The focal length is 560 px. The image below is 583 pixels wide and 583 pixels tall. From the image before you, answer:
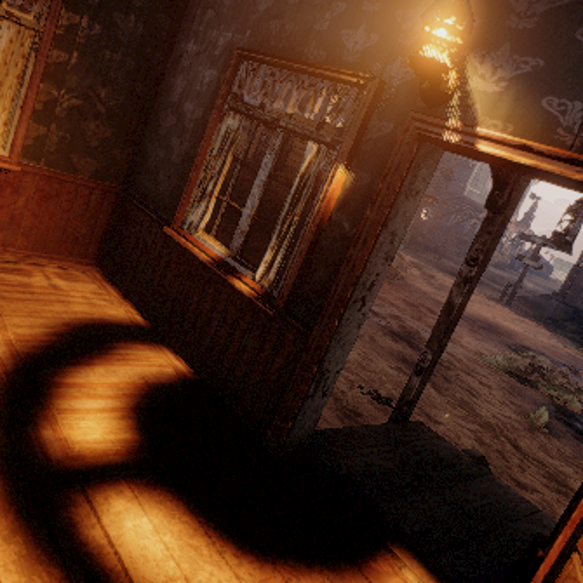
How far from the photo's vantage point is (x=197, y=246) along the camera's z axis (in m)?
4.49

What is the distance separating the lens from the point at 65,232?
5.32m

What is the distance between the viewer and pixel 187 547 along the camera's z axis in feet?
8.72

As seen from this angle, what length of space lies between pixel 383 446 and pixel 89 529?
2638 mm

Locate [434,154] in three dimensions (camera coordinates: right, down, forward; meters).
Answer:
(0.83, -0.82, 3.36)

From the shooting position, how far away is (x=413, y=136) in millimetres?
3200

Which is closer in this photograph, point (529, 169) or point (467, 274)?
point (529, 169)

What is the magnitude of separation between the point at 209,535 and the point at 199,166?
115 inches

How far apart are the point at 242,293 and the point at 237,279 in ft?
0.36

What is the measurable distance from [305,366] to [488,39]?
2.14 metres

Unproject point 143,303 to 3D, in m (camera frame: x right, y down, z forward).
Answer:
(-1.39, 0.10, 5.05)

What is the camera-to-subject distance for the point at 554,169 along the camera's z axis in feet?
8.76

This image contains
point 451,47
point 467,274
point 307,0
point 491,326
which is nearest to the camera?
point 451,47

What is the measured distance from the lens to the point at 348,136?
3.52m

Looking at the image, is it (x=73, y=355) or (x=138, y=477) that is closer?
(x=138, y=477)

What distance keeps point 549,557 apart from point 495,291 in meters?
27.9

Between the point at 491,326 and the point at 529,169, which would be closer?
the point at 529,169

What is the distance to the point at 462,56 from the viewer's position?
10.3 feet

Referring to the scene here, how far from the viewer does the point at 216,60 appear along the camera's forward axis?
15.5ft

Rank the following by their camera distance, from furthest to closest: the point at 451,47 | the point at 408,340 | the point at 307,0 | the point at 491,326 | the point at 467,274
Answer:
1. the point at 491,326
2. the point at 408,340
3. the point at 467,274
4. the point at 307,0
5. the point at 451,47

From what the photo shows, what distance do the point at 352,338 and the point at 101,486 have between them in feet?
5.76

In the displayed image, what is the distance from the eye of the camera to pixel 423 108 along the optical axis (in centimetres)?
327

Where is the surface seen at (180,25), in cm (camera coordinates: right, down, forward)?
(-109, -257, 517)
